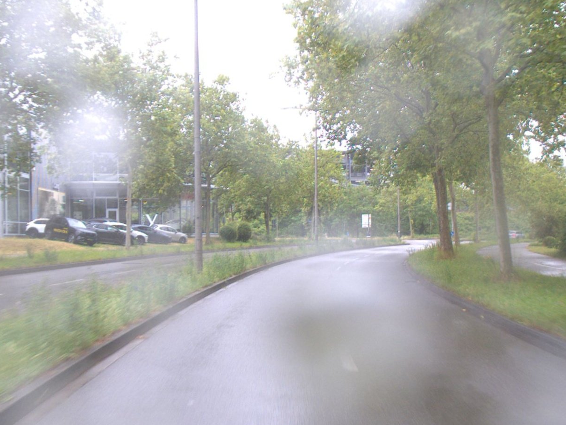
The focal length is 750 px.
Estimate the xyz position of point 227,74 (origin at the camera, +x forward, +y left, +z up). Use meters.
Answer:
(58.63, 4.32, 10.18)

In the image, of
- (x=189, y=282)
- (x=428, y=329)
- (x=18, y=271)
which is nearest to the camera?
(x=428, y=329)

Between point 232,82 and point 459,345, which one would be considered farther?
point 232,82

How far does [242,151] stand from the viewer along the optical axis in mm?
55320

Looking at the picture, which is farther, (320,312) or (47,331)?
(320,312)

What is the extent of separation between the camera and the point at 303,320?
44.2 ft

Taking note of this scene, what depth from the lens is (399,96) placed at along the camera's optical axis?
115ft

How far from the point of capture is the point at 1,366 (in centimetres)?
660

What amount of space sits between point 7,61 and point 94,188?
155 feet

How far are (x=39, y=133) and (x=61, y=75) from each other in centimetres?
795

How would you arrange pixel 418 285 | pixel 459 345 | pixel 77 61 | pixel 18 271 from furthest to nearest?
1. pixel 77 61
2. pixel 18 271
3. pixel 418 285
4. pixel 459 345

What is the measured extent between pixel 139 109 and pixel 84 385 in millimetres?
40327

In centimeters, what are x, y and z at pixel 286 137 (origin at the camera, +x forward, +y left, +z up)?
(7486, -28, 703)

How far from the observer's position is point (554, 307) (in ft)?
41.7

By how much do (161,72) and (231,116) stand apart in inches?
643

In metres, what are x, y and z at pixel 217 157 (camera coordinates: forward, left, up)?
(58.32, 5.05, 4.02)

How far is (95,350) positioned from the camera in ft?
28.8

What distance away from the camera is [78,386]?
7.42m

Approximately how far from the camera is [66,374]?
7.34m

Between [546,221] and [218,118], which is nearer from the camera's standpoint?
[218,118]

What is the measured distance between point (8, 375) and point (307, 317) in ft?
25.5

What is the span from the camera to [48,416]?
20.6 feet

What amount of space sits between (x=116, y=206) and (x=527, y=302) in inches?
2499
